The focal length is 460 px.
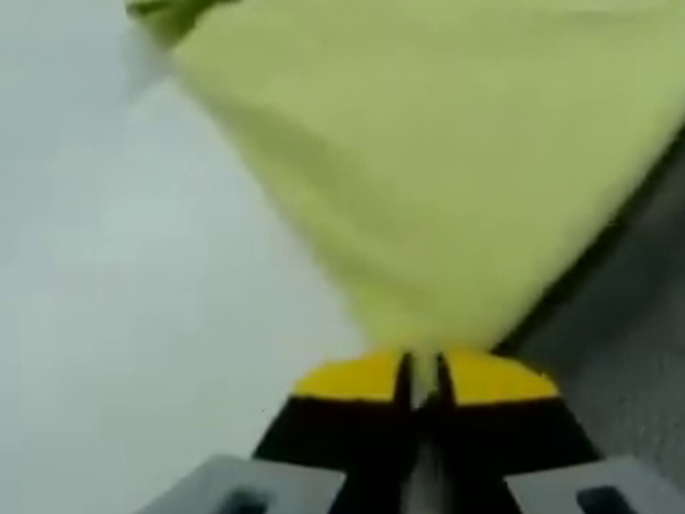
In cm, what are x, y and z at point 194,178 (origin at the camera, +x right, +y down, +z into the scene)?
(-5.2, -2.5, 15.3)

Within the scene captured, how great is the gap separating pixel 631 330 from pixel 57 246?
0.217 metres

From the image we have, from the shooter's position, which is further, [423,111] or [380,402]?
[423,111]

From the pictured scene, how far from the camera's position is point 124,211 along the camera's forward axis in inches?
6.05

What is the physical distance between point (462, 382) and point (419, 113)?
0.300 feet

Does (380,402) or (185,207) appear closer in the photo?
(380,402)

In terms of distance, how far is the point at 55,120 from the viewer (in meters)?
0.159

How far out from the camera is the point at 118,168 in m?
0.155

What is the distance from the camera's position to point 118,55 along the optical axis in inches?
6.29

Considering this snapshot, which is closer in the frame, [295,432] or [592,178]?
[295,432]

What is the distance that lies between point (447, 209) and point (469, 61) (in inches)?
2.17

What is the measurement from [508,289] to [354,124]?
2.88 inches

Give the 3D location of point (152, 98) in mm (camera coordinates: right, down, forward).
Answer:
(-74, -55, 157)

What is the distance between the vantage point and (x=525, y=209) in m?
0.141

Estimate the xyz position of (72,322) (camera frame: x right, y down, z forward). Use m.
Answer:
(-0.101, 0.029, 0.151)

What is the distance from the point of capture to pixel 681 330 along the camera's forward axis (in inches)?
5.64

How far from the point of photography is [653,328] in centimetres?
14.5

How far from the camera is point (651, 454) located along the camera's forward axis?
13.6cm

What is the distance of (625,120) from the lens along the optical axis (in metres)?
0.143

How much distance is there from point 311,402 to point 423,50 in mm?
122

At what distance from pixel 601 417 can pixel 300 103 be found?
0.508 ft
